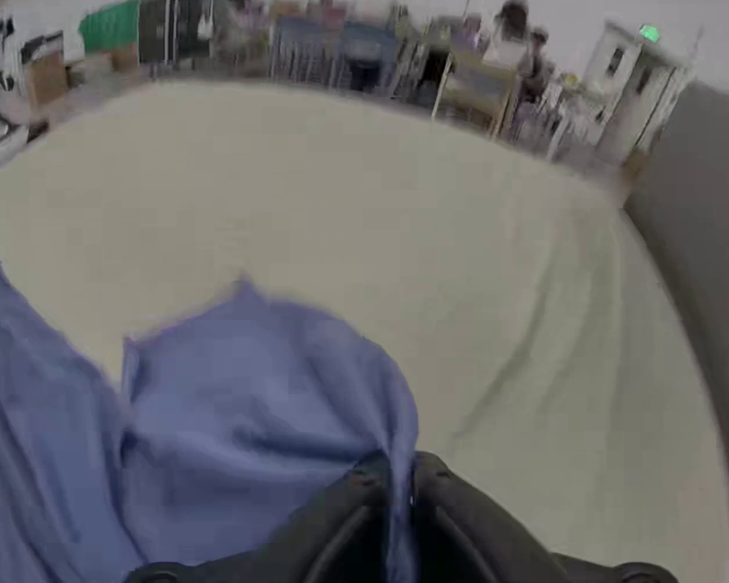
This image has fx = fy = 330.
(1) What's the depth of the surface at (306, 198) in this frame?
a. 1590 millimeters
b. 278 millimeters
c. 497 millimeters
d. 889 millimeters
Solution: c
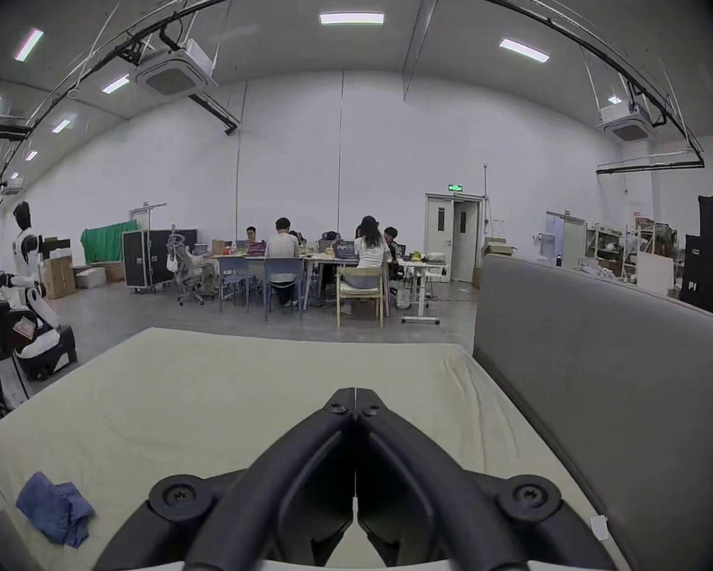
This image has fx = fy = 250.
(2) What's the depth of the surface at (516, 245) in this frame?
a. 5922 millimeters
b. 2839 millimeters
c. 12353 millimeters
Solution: a
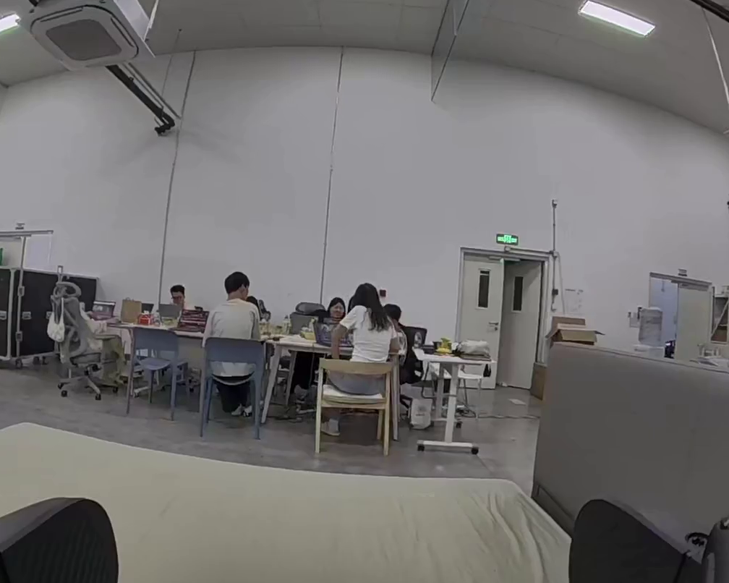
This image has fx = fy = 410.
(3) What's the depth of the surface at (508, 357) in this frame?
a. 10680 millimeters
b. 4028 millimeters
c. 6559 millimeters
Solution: c
